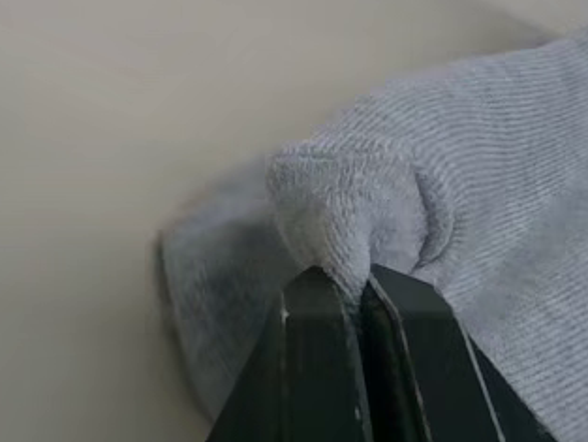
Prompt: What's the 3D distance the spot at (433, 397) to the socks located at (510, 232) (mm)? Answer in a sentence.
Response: distance from the spot at (433, 397) to the socks located at (510, 232) is roughly 71 mm

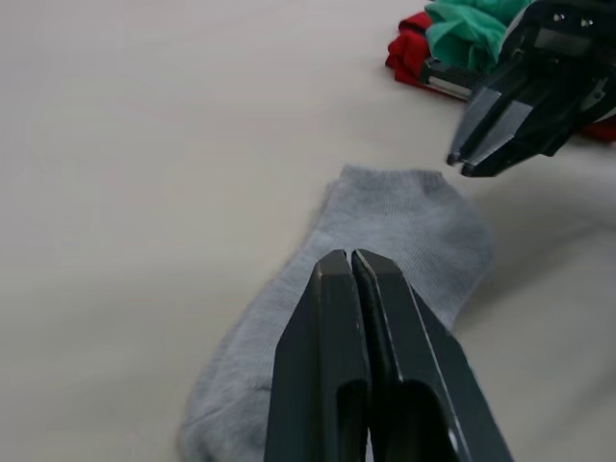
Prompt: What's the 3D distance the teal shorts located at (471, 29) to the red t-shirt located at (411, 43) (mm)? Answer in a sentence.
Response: distance from the teal shorts located at (471, 29) to the red t-shirt located at (411, 43) is roughly 51 mm

